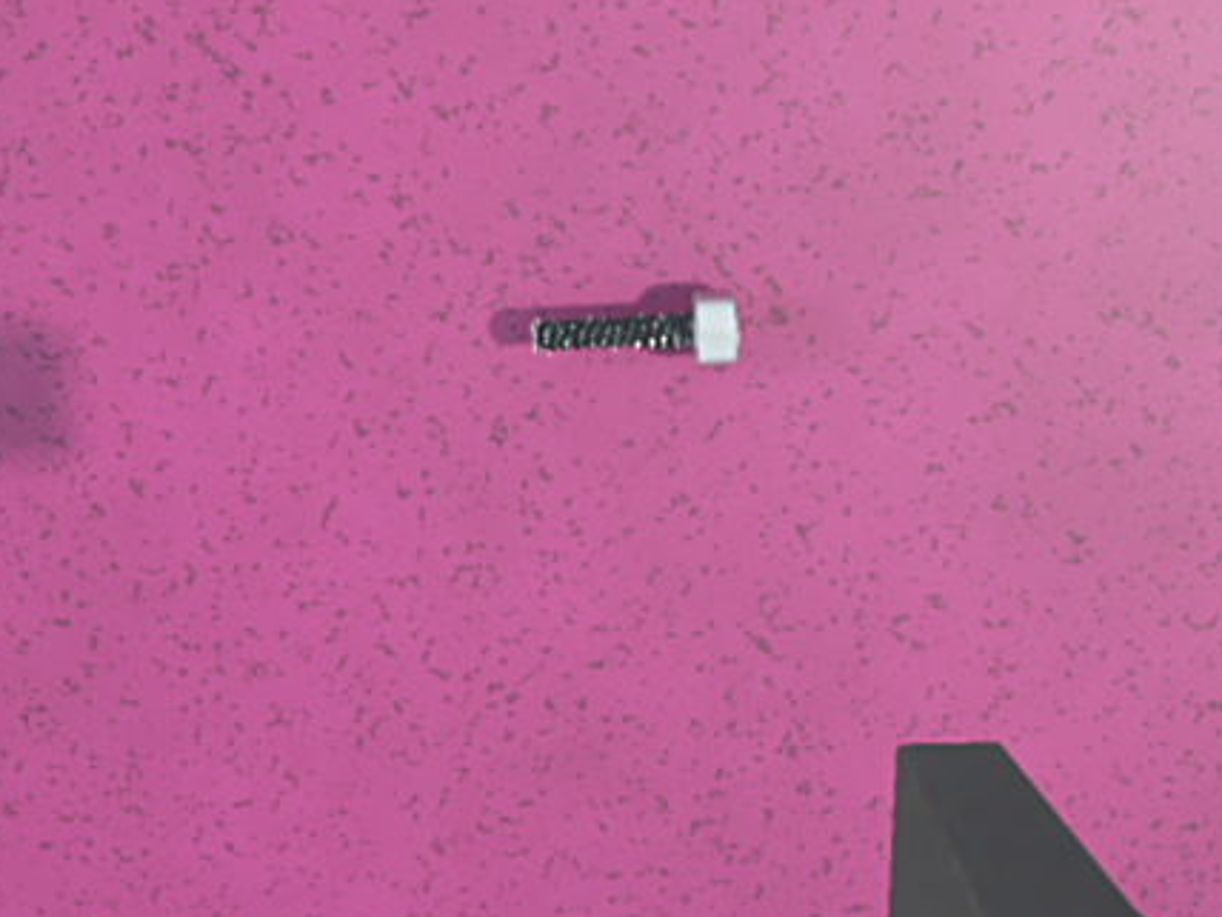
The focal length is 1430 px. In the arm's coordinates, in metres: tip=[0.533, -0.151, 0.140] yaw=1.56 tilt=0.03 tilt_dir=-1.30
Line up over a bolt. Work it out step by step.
Bolt: pixel (652, 329)
Going straight down, the gripper lands at: (449, 369)
Offset right in the image ≈ 0.031 m
Offset up in the image ≈ 0.008 m
Image right, in the arm's axes = (cos(yaw), sin(yaw)) = (cos(1.56), sin(1.56)) = (0.011, 1.000)
Image up, in the arm's axes = (-sin(yaw), cos(yaw)) = (-1.000, 0.011)
Move = offset right × image right + offset up × image up = 0.031 × (0.011, 1.000) + 0.008 × (-1.000, 0.011) = (-0.008, 0.031) m
New position = tip + move = (0.533, -0.151) + (-0.008, 0.031) = (0.525, -0.120) m
Length of the move = √((-0.008)² + 0.031²) = 0.032 m
Lined up before moving (within 0.02 m)? 0.032 ≥ 0.02, so no
